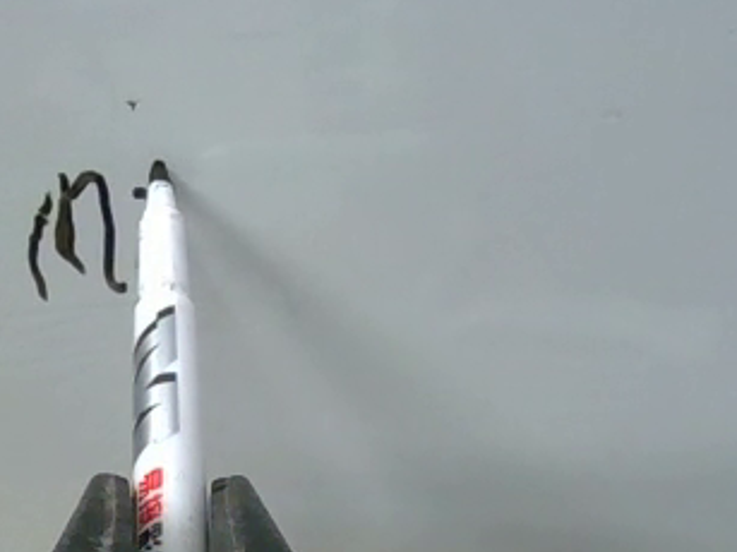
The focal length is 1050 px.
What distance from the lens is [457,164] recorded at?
180mm

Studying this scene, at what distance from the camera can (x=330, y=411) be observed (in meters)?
0.212

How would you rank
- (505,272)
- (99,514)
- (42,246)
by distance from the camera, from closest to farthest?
(99,514)
(505,272)
(42,246)

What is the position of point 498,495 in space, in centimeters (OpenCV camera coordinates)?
(2.5, 4.4, 21.2)

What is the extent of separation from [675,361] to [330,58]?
77 mm

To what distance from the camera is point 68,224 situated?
0.671 ft

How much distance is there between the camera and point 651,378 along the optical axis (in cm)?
18.9

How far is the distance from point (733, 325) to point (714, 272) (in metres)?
0.010

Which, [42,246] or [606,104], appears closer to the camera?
[606,104]

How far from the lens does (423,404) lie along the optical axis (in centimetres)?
20.5

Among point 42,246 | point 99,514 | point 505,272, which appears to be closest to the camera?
point 99,514

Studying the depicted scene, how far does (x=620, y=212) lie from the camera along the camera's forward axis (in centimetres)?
17.7

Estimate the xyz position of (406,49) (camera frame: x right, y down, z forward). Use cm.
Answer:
(0.5, -3.5, 17.2)

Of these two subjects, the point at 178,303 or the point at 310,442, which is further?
the point at 310,442

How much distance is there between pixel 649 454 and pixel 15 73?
0.136 m

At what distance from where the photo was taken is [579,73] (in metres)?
0.167

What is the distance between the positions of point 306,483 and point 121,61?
0.096 meters

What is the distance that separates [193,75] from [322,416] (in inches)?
2.89

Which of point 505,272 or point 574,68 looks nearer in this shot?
point 574,68

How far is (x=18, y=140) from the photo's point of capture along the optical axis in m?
0.198

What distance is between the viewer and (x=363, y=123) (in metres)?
0.180

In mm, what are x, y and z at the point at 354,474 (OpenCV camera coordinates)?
(-4, 42, 218)
